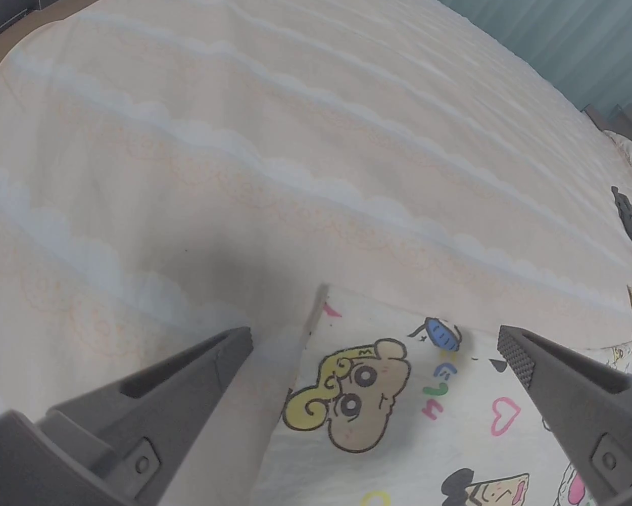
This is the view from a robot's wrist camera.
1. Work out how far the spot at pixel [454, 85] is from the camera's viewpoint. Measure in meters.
0.235
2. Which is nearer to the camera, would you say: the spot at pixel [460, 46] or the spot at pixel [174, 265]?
spot at pixel [174, 265]
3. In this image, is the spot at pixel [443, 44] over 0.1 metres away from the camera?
yes
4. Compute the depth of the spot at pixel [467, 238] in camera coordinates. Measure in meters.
0.142
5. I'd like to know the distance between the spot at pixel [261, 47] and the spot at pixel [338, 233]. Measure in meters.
0.164
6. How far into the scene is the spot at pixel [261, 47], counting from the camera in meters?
0.166
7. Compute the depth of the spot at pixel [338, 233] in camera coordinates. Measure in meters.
0.121
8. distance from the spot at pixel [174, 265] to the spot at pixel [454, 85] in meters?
0.321
